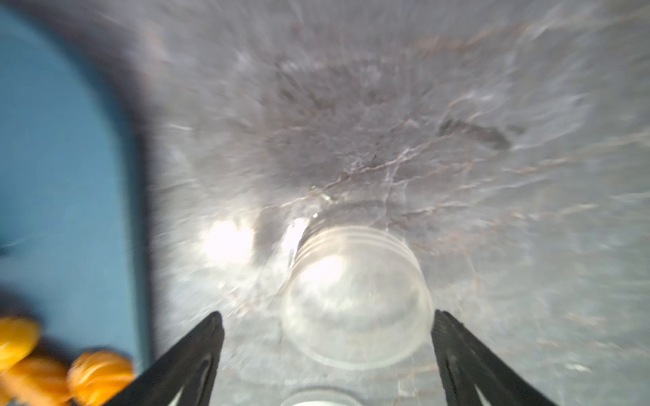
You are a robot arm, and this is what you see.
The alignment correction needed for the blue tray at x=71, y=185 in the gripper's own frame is 0.108 metres left and 0.050 metres up.
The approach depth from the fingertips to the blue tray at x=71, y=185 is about 0.024 metres.
